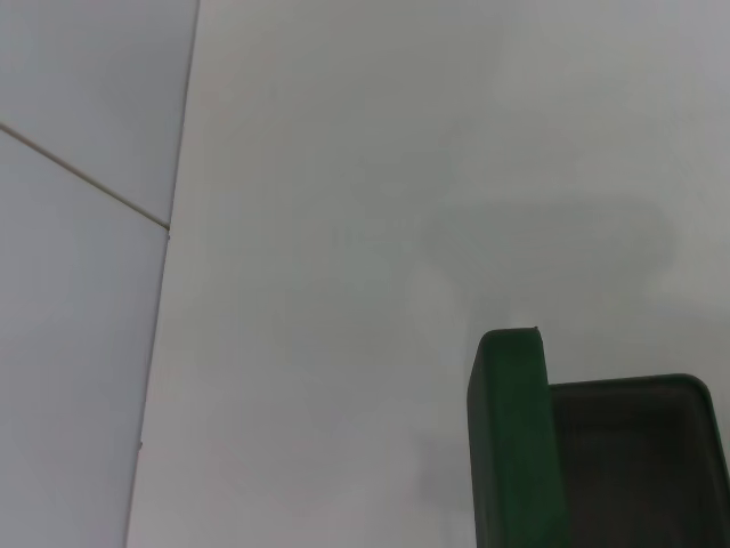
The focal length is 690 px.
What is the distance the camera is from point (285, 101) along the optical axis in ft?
1.699

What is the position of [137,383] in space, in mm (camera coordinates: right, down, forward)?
(-149, 72, 472)

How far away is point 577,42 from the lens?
442 millimetres

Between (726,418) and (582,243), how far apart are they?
11.7 cm

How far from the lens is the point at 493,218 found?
423 millimetres

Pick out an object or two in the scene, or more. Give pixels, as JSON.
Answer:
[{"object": "case", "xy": [513, 446]}]

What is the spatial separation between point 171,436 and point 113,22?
28.1 cm

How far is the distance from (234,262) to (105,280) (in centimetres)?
8.5

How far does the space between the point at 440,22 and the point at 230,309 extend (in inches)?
9.73

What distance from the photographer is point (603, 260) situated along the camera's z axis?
15.37 inches

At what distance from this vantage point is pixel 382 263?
1.451ft

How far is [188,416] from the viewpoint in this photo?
461mm

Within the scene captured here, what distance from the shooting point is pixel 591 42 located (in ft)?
1.439

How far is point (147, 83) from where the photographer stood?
50.6cm

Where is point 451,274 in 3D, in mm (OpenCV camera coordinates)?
(57, -1, 422)
